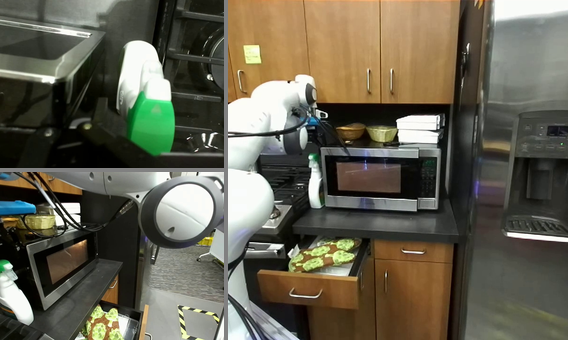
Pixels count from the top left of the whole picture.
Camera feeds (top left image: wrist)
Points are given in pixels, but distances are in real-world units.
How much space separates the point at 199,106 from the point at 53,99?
1.175 ft

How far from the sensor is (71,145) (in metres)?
0.112

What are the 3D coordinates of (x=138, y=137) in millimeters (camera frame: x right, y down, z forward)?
(20, 41, 162)

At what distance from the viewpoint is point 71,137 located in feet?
0.374

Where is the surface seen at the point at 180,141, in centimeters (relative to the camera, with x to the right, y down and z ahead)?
(14.4, 12.0, 44.5)

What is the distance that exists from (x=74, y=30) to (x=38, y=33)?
0.061 meters

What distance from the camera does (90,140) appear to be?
4.09 inches

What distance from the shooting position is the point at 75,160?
4.56 inches

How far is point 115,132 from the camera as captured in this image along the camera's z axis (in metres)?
0.465

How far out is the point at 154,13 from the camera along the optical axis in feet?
1.286

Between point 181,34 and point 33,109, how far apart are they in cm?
26.9

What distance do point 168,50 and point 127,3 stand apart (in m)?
0.128

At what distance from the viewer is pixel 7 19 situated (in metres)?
0.363

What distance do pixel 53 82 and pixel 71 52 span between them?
6.8 centimetres

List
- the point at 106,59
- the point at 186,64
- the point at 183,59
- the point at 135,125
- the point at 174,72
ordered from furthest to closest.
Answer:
the point at 106,59 > the point at 186,64 > the point at 174,72 > the point at 183,59 > the point at 135,125

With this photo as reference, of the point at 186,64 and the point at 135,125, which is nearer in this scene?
the point at 135,125

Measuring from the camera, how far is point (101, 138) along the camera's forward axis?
0.102 m

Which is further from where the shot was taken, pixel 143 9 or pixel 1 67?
pixel 143 9

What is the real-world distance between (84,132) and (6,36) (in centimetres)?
17.7

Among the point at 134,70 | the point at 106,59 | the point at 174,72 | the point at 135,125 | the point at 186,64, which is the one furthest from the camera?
the point at 106,59

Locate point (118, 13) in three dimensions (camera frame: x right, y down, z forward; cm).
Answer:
(1.3, -13.0, 39.5)

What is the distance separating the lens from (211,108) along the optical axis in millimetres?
409

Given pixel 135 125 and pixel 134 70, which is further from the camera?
pixel 134 70
